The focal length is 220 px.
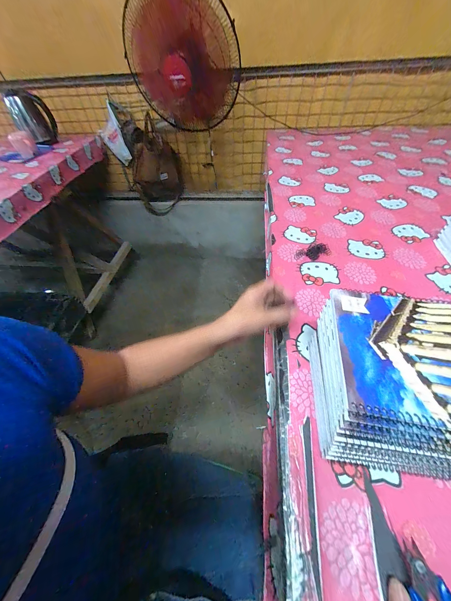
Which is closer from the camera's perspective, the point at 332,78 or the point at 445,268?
the point at 445,268

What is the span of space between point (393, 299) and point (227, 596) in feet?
1.487

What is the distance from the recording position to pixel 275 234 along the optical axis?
22.56 inches

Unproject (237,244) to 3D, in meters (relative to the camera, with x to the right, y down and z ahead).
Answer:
(0.092, -0.436, 1.742)

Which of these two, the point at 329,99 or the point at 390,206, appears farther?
the point at 329,99

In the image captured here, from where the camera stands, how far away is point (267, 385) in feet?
1.270

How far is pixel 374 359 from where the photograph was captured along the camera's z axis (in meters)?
0.228

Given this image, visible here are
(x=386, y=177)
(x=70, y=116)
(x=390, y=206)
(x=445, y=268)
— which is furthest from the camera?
(x=70, y=116)

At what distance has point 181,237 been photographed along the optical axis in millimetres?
1753

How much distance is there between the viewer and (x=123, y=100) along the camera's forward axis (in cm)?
115.1

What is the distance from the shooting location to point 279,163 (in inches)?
33.83

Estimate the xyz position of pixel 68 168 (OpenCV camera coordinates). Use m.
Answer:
(-0.784, -0.655, 1.111)

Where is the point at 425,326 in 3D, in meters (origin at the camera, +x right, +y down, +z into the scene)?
(0.227, 0.029, 0.253)

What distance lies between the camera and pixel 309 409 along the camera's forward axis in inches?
12.02

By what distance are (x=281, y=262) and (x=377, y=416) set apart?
35.4 centimetres

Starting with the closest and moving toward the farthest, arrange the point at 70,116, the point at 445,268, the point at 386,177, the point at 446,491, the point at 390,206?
1. the point at 446,491
2. the point at 445,268
3. the point at 390,206
4. the point at 386,177
5. the point at 70,116

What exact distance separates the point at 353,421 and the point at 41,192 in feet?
4.071

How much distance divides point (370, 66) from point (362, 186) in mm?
776

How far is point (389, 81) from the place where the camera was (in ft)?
3.395

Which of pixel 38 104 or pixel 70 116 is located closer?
pixel 38 104

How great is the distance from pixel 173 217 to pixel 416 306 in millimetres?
1604

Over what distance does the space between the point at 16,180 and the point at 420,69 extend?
1.801m

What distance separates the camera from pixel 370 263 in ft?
1.629
